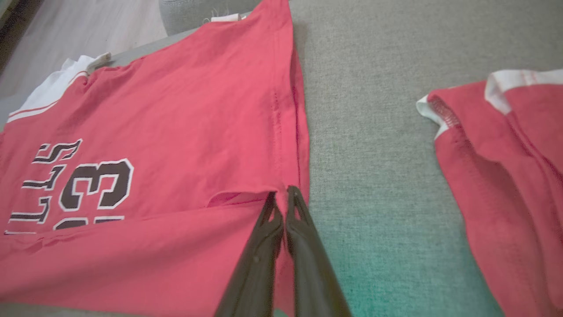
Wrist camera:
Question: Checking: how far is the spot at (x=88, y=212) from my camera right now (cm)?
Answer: 17.5 centimeters.

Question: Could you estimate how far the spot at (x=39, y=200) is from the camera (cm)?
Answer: 19.5 centimeters.

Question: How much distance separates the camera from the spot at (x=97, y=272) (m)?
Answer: 0.140 meters.

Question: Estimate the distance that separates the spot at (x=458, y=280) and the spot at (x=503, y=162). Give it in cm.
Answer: 6.2 centimeters.

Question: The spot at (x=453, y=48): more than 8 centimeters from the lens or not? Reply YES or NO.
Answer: YES.

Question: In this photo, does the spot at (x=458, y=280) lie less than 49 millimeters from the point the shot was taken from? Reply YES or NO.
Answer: NO.

